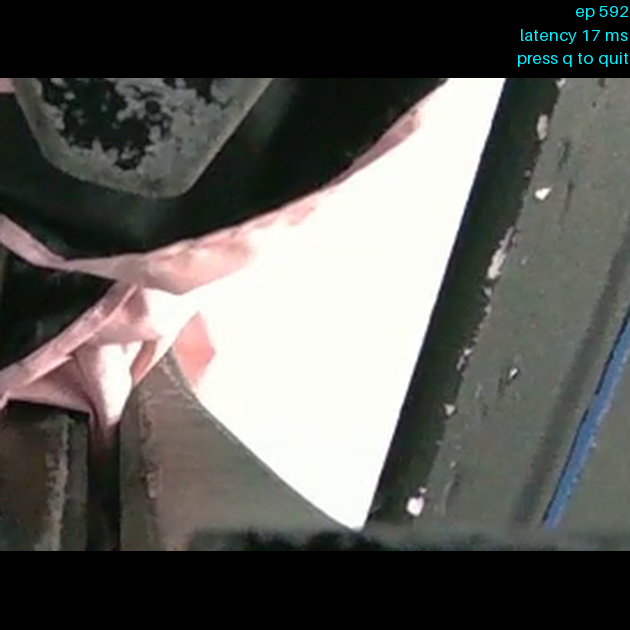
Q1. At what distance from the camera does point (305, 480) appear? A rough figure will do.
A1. about 27 cm

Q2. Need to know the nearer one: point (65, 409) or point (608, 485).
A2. point (65, 409)

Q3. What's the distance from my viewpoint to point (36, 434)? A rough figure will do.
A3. about 9 cm

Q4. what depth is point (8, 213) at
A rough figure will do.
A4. about 9 cm

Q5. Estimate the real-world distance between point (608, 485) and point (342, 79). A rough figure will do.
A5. about 28 cm

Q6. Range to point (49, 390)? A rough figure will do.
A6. about 10 cm

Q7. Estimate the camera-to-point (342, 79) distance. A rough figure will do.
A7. about 9 cm

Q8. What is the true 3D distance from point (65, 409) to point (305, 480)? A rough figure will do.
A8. about 17 cm

